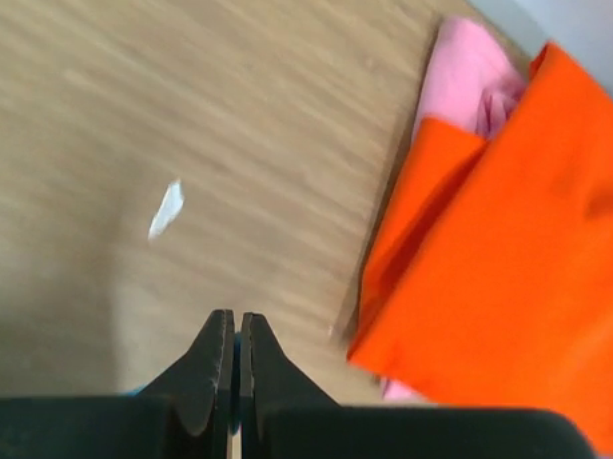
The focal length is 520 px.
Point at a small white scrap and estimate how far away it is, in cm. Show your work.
Pixel: (172, 200)
Opposite edges: (155, 238), (180, 185)
Size in the image = √((180 − 155)² + (238 − 185)²) = 59 px
True size ≈ 2.8 cm
Depth = focal length × true size ÷ size in the image = 520 × 2.8 ÷ 59 = 24.7 cm
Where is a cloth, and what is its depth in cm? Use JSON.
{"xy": [517, 280], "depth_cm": 27.1}
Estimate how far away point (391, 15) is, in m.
0.290
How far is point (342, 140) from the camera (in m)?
0.287
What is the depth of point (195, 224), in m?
0.259
